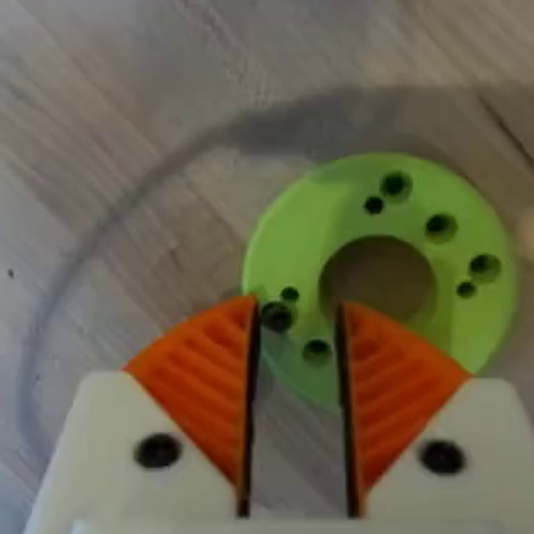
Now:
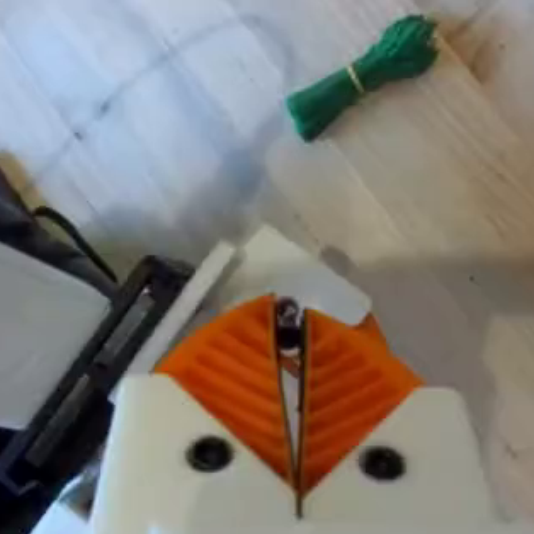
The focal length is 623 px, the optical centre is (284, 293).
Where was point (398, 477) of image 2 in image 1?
on the gripper
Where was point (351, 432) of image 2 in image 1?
on the gripper
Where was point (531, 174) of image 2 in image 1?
[65, 84]
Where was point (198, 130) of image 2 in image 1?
out of view
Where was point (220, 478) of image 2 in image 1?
on the gripper
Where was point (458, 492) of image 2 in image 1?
on the gripper
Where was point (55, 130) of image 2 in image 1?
out of view
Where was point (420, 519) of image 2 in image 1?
on the gripper
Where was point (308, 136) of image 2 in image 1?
out of view
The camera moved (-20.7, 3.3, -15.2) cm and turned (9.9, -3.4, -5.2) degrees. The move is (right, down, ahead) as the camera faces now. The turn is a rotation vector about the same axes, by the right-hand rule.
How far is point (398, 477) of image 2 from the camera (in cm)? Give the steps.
In image 1: it moves with the camera, so can't triangulate
Estimated depth ≈ 13.5 cm
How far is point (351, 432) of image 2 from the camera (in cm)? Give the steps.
In image 1: it moves with the camera, so can't triangulate
Estimated depth ≈ 14.9 cm
